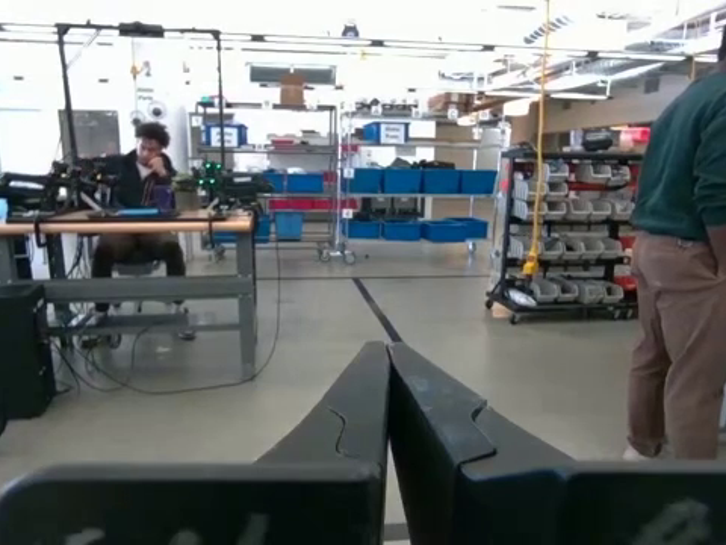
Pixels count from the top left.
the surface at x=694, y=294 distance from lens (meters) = 1.39
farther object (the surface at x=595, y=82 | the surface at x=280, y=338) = surface at x=595, y=82
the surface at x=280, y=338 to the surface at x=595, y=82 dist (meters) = 4.76
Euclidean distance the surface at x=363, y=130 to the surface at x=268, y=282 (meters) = 1.85
